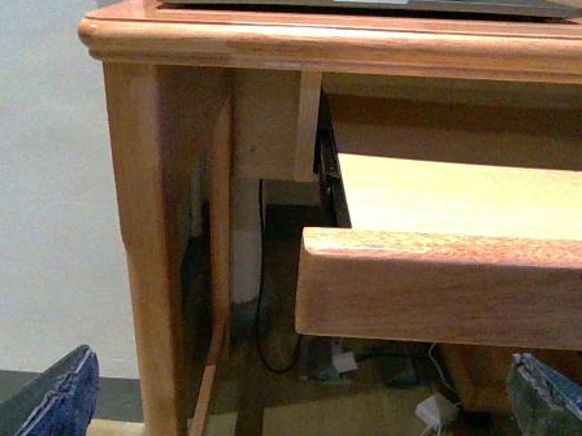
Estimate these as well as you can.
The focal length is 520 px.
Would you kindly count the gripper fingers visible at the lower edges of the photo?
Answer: Two fingers
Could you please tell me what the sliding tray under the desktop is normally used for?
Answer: Holding a keyboard
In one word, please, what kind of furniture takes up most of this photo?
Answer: Desk
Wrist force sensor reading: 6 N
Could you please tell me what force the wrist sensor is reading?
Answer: 6 N
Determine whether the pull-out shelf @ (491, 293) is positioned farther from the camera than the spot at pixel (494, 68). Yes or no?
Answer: no
